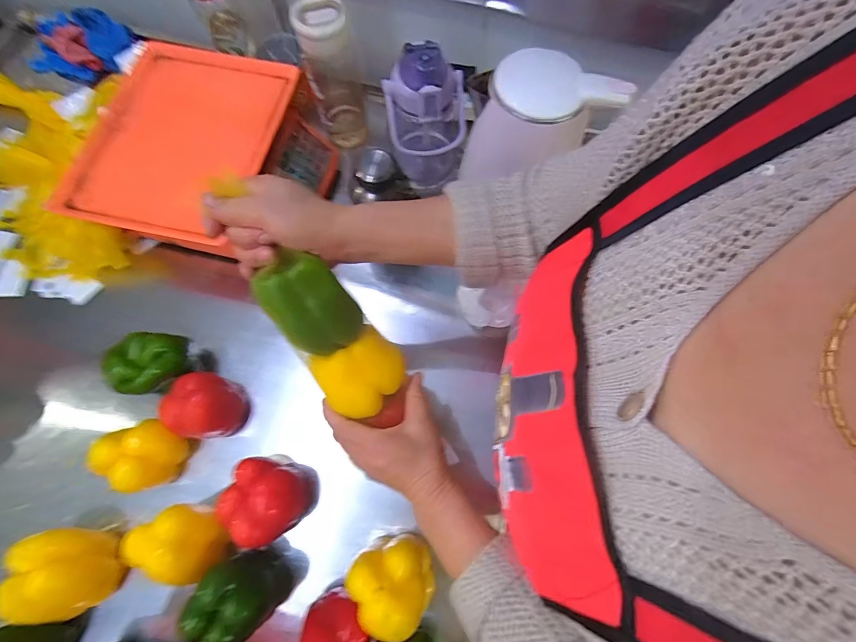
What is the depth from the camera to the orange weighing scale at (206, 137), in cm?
56.6
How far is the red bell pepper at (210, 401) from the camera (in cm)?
47.1
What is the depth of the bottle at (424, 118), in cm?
56.8
